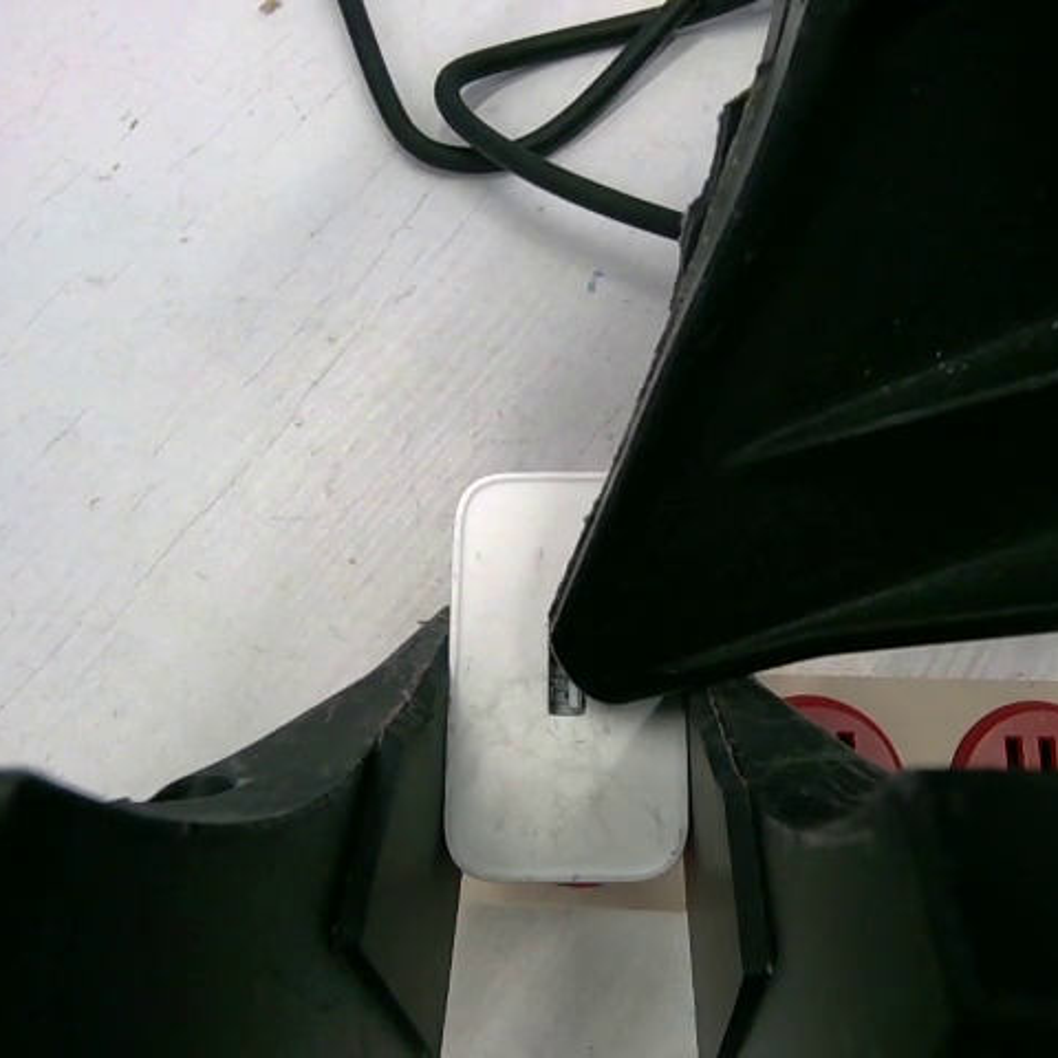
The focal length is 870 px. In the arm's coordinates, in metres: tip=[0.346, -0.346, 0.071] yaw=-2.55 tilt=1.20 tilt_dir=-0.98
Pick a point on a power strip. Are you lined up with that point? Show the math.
Power strip: at (1037, 739)
Going straight down, the gripper lands at: (593, 683)
Error right in the picture ≈ 0.088 m
Error up in the picture ≈ -0.016 m
Picture right, in the arm's axes = (cos(yaw), sin(yaw)) = (cos(-2.55), sin(-2.55)) = (-0.830, -0.558)
Picture up, in the arm's axes = (-sin(yaw), cos(yaw)) = (0.558, -0.830)
Move = error right × picture right + error up × picture up = 0.088 × (-0.830, -0.558) + (-0.016) × (0.558, -0.830) = (-0.082, -0.036) m
Goal = tip + move = (0.346, -0.346) + (-0.082, -0.036) = (0.264, -0.382) m
Length of the move = √((-0.082)² + (-0.036)²) = 0.090 m
Lined up (within 0.02 m)? 0.090 ≥ 0.02, so no
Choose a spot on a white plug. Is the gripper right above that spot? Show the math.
White plug: at (563, 739)
Going straight down, the gripper lands at: (593, 683)
Error right in the picture ≈ 0.000 m
Error up in the picture ≈ -0.020 m
Picture right, in the arm's axes = (cos(yaw), sin(yaw)) = (cos(-2.55), sin(-2.55)) = (-0.830, -0.558)
Picture up, in the arm's axes = (-sin(yaw), cos(yaw)) = (0.558, -0.830)
Move = error right × picture right + error up × picture up = 0.000 × (-0.830, -0.558) + (-0.020) × (0.558, -0.830) = (-0.011, 0.017) m
Goal = tip + move = (0.346, -0.346) + (-0.011, 0.017) = (0.335, -0.329) m
Length of the move = √((-0.011)² + 0.017²) = 0.02025 m
Lined up (within 0.02 m)? 0.02025 ≥ 0.02, so no
